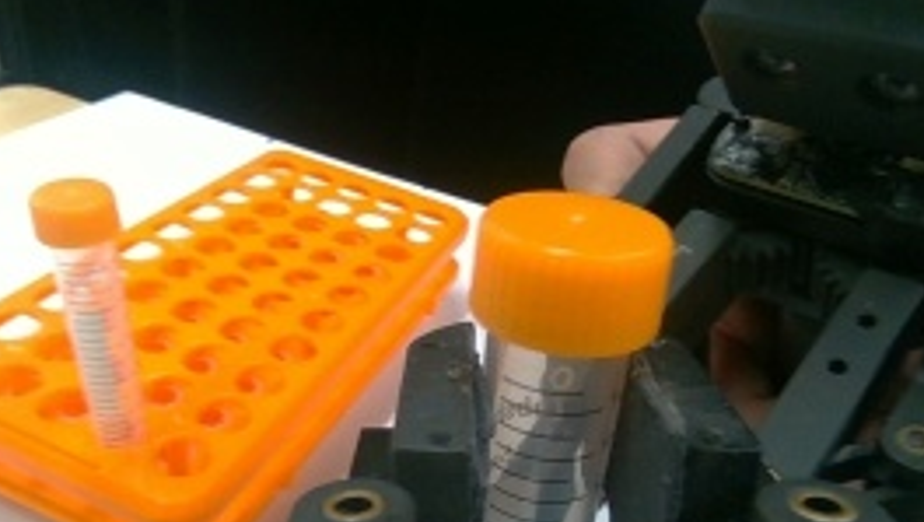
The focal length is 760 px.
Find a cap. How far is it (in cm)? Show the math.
Pixel: (572, 264)
Opposite edges: (478, 261), (665, 288)
Apparent size = √((665 - 478)² + (288 - 261)²) = 189 px
True size ≈ 2.1 cm
Distance from the camera = focal length × true size / apparent size = 760 × 2.1 / 189 = 8.4 cm
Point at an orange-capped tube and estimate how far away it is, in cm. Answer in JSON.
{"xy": [71, 204], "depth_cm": 18.9}
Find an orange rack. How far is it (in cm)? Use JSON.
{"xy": [288, 268], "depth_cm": 33.0}
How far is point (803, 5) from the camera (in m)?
0.103
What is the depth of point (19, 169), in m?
0.454
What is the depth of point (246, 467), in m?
0.246
